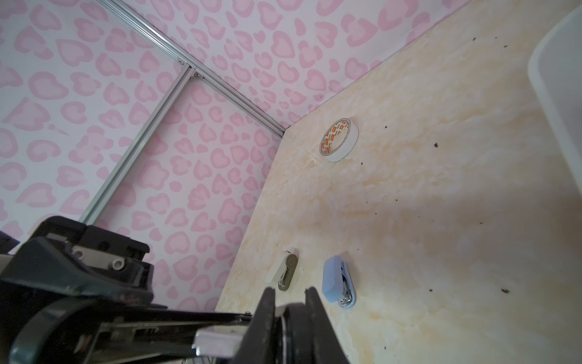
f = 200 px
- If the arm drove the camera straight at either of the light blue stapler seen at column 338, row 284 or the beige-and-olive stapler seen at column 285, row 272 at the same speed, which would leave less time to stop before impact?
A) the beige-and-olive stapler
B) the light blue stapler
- B
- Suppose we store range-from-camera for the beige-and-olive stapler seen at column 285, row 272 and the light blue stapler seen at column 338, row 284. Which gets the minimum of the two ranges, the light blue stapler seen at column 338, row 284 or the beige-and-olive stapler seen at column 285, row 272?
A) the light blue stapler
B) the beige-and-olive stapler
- A
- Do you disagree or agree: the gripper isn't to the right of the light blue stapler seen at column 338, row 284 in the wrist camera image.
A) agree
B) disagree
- A
